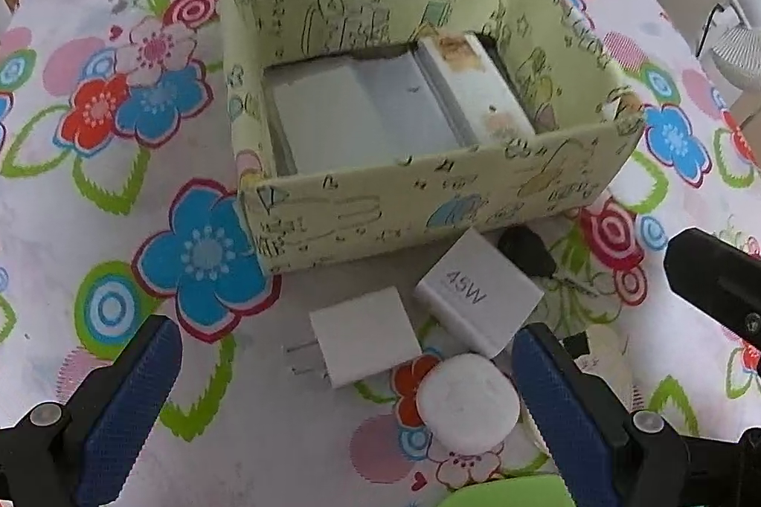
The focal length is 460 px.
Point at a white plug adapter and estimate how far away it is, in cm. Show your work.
Position in the image: (364, 334)
Edge pixels: (321, 351), (409, 321)
Size in pixels = sqrt((409 - 321)^2 + (351 - 321)^2) = 93 px
Real size: about 4.5 cm
Depth = focal length * real size / size in pixels = 460 * 4.5 / 93 = 22.3 cm
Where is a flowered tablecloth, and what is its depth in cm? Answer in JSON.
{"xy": [78, 213], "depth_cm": 25.7}
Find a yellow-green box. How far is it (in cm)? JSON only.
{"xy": [413, 198], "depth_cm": 18.9}
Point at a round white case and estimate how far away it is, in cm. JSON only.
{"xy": [469, 403], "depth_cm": 20.1}
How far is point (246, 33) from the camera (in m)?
0.22
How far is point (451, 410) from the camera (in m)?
0.20
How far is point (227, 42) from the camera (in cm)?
20.0
